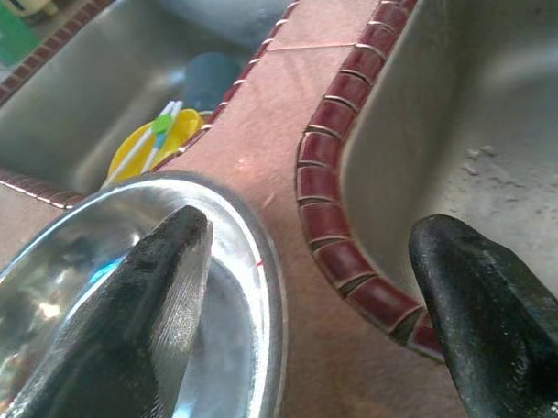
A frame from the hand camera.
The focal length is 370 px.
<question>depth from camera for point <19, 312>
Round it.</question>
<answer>16 centimeters.</answer>
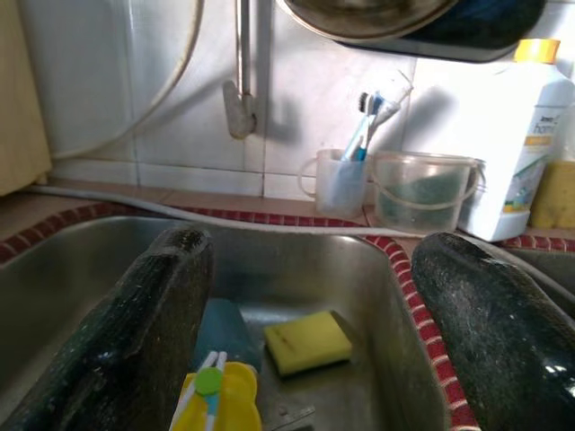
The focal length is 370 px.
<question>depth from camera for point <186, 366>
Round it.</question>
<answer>8 centimeters.</answer>
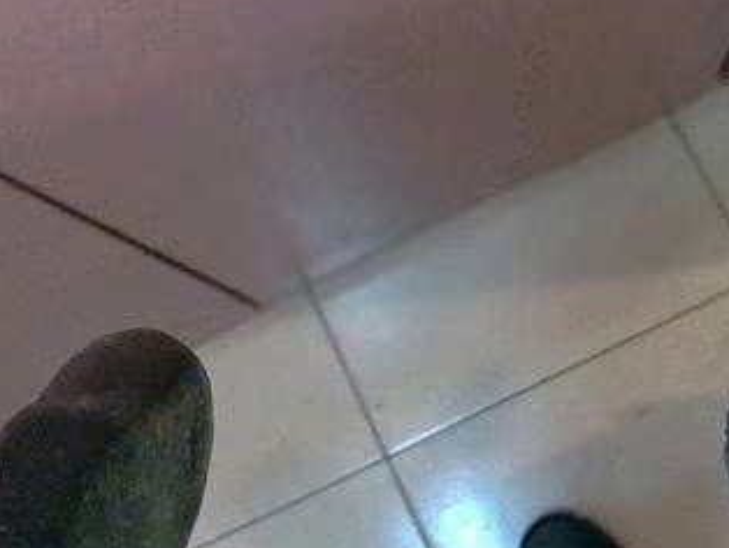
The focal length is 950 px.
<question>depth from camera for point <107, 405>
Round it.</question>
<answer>8 centimeters.</answer>
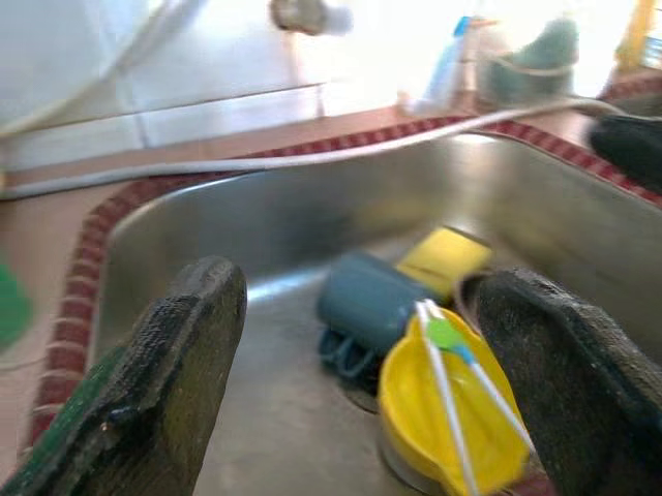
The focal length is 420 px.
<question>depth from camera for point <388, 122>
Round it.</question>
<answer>44 centimeters.</answer>
